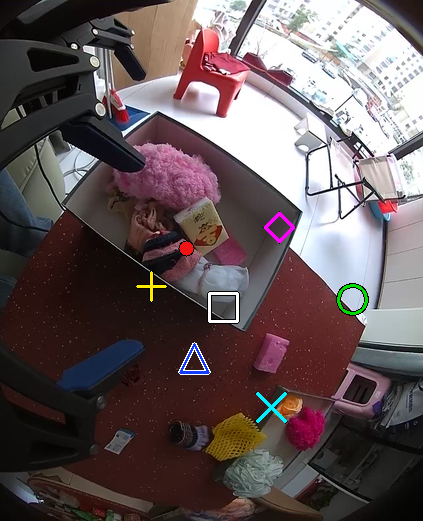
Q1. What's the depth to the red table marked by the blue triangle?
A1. 30.1 centimetres

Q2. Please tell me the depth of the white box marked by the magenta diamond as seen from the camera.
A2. 32.8 centimetres

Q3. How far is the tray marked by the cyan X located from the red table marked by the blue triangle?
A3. 19.8 centimetres

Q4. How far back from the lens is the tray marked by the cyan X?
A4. 29.4 centimetres

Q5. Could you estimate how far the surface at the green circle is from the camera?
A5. 111.5 centimetres

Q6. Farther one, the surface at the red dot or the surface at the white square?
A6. the surface at the white square

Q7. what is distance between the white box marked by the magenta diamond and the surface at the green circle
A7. 129.3 centimetres

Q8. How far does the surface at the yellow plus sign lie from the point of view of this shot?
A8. 30.5 centimetres

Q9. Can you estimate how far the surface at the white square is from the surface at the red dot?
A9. 13.1 centimetres

